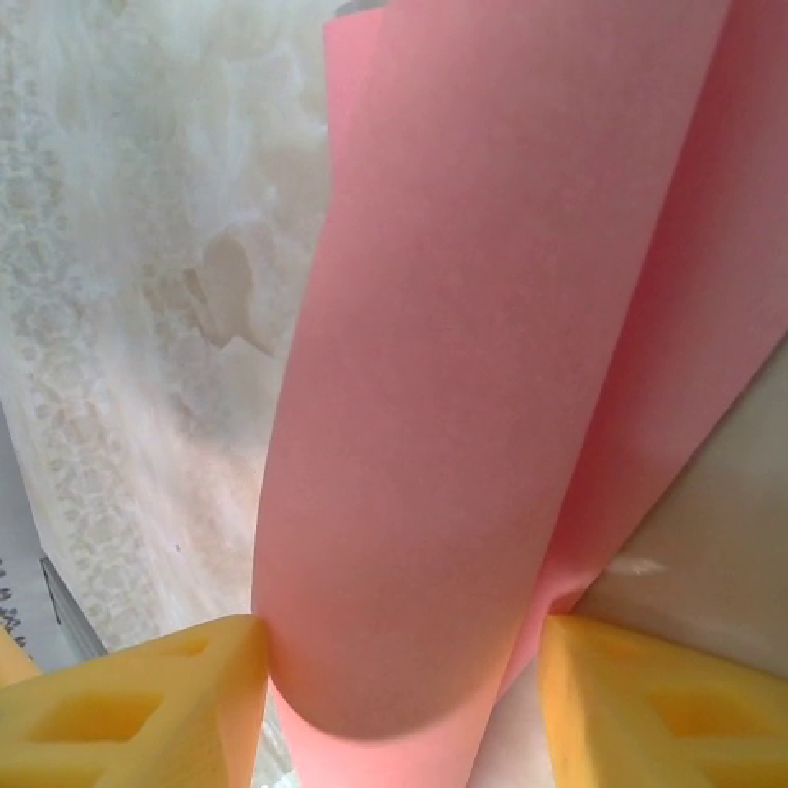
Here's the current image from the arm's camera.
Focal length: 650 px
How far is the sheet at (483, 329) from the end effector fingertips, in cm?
Roughly 5 cm.
